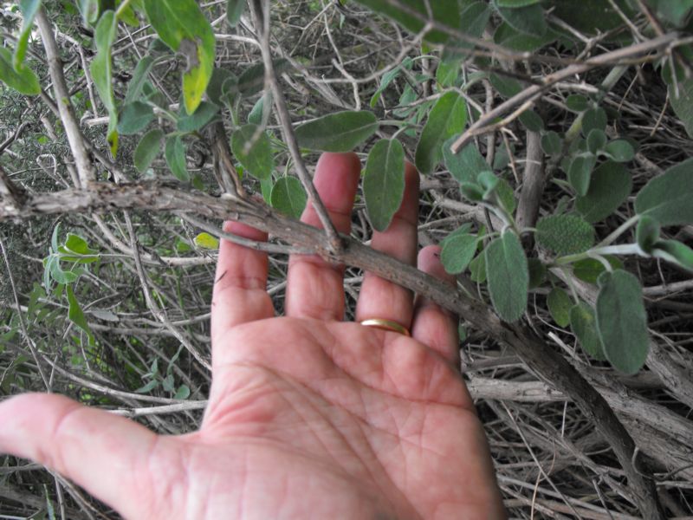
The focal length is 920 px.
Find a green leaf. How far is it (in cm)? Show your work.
Position in the image: (106, 73)
Endpoints: (102, 14), (113, 154)
Apparent span = sqrt((113 - 102)^2 + (154 - 14)^2) = 140 px
Physical span: about 5.2 cm
Distance from the camera = focal length * physical span / apparent span = 920 * 5.2 / 140 = 34.2 cm
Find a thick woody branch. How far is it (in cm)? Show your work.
Position in the image: (64, 101)
Endpoints: (40, 9), (87, 183)
Apparent span = sqrt((87 - 40)^2 + (183 - 9)^2) = 180 px
Physical span: about 7.6 cm
Distance from the camera = focal length * physical span / apparent span = 920 * 7.6 / 180 = 38.8 cm
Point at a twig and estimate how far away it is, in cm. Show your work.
Position in the image: (560, 77)
Endpoints: (450, 148), (674, 34)
Apparent span = sqrt((674 - 450)^2 + (148 - 34)^2) = 251 px
Physical span: about 9.1 cm
Distance from the camera = focal length * physical span / apparent span = 920 * 9.1 / 251 = 33.4 cm
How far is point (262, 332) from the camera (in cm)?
43.5
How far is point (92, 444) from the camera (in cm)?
37.2
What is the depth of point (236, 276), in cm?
46.1
